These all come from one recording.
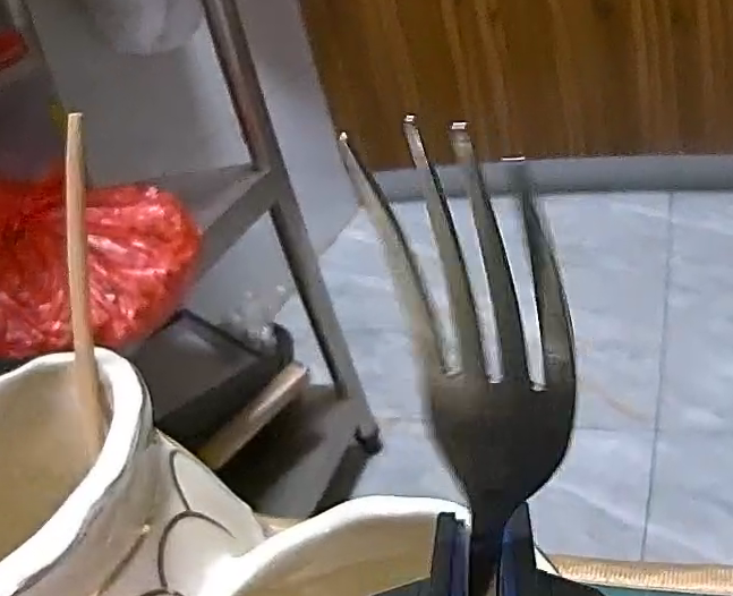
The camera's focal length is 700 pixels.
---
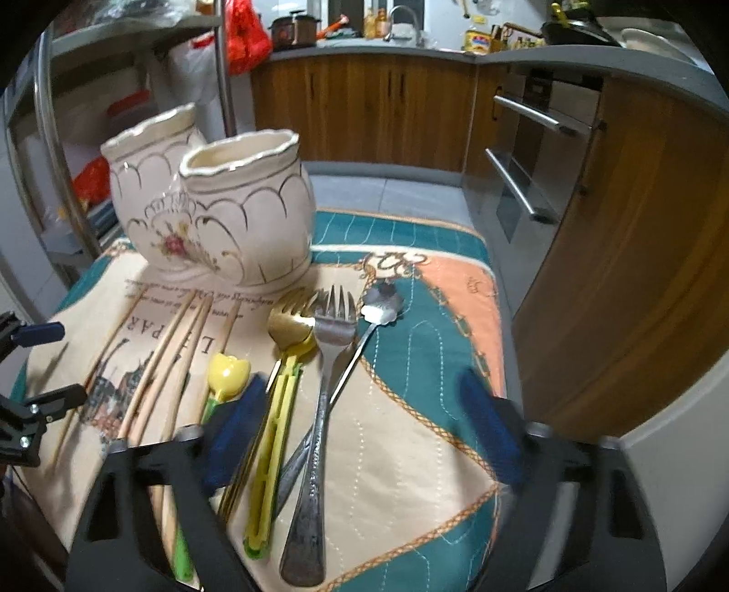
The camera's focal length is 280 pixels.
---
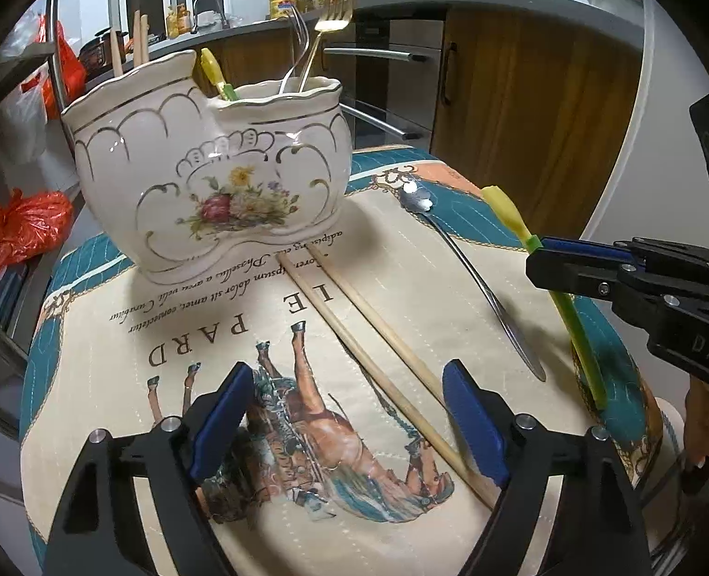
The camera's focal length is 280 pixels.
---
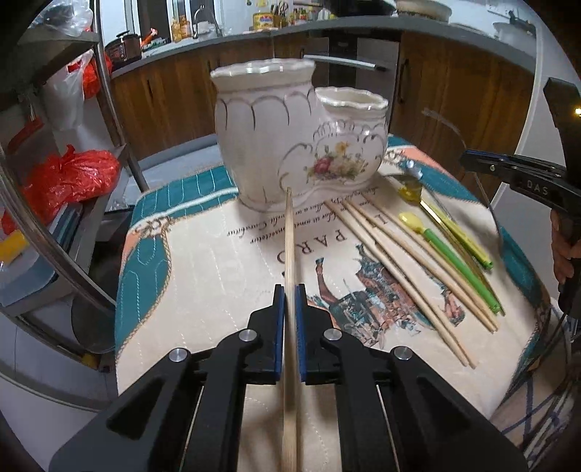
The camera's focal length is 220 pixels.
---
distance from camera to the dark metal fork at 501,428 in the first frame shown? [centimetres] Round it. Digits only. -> 13
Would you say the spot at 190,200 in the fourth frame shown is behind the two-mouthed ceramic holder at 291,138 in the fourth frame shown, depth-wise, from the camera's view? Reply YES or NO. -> YES
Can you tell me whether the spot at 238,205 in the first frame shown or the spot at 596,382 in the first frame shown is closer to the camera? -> spot at 238,205 in the first frame shown
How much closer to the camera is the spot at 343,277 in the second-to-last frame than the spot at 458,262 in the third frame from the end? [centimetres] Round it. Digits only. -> 5
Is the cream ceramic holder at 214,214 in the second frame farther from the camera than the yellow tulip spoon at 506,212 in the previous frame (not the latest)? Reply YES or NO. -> YES
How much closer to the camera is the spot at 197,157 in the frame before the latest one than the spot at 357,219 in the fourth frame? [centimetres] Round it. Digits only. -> 9
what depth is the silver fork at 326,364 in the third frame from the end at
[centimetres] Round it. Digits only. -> 15
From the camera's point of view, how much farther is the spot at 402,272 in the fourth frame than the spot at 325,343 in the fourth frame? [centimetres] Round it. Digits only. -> 9
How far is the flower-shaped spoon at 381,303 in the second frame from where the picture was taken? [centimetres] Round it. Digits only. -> 18
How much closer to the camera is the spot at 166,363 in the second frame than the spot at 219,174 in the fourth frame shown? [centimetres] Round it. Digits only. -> 11
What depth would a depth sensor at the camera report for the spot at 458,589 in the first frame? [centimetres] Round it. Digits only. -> 9
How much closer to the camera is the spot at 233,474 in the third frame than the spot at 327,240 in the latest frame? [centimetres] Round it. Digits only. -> 10
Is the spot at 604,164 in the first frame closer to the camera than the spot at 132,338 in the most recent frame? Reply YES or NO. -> NO
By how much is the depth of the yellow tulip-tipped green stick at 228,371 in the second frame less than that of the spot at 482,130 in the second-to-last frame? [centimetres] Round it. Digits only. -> 31
